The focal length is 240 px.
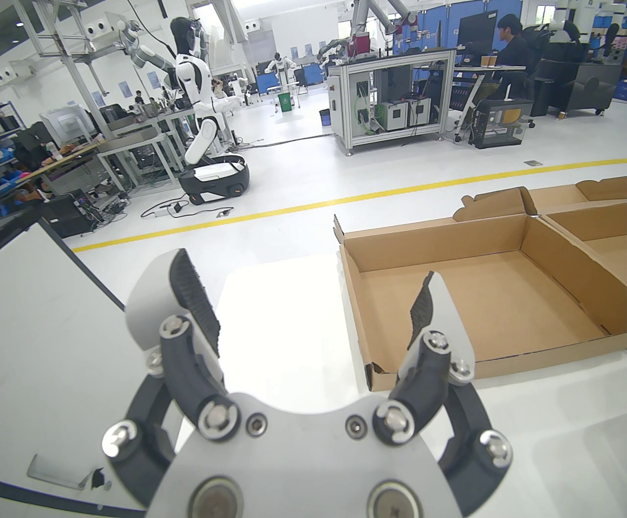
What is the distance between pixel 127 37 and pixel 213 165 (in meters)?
1.796

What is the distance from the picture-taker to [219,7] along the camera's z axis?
13.863ft

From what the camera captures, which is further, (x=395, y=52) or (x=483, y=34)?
(x=395, y=52)

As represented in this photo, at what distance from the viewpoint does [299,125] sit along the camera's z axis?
4389mm

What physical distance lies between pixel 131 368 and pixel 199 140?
7.863 feet

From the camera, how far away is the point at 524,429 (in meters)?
0.211

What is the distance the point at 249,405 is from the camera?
0.065 m

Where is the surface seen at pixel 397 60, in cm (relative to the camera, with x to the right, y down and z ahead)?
(96.1, -210.9, 233.5)

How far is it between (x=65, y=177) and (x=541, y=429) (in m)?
4.231

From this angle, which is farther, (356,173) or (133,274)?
(356,173)

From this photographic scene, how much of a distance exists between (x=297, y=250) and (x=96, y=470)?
1402mm

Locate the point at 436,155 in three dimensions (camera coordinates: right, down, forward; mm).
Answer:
(1372, -1128, 2419)

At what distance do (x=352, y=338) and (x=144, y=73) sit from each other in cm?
586.9

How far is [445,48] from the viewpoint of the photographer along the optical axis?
238.8 cm

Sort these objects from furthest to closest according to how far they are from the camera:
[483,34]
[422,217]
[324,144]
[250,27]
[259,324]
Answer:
[250,27] → [324,144] → [483,34] → [422,217] → [259,324]

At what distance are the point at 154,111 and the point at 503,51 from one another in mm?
4339

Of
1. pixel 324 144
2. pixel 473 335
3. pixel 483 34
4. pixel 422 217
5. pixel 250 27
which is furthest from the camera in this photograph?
pixel 250 27

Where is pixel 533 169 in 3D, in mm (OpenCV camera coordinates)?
(2016, -817, 1937)

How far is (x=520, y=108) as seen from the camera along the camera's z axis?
2233mm

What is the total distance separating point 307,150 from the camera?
325.3 centimetres

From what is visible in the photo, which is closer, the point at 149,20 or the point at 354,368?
the point at 354,368

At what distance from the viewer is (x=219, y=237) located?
193.8 cm

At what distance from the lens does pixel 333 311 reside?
380 mm
